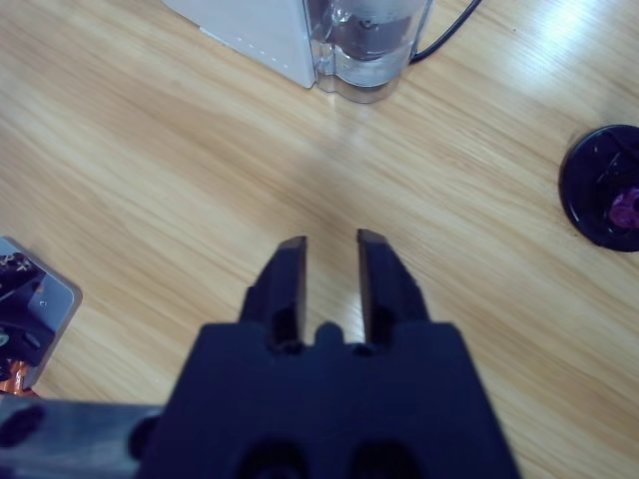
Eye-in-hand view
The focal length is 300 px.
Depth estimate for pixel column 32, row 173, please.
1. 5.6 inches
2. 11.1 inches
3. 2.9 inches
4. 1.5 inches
2.
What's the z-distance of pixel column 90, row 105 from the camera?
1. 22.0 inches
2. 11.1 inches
2.
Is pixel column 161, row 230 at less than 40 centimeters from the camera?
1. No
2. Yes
2.
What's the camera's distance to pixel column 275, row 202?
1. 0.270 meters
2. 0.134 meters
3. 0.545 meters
1.
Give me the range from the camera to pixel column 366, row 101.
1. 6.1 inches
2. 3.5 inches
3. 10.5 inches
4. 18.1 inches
3.
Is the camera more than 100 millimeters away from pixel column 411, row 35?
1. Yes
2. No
1.
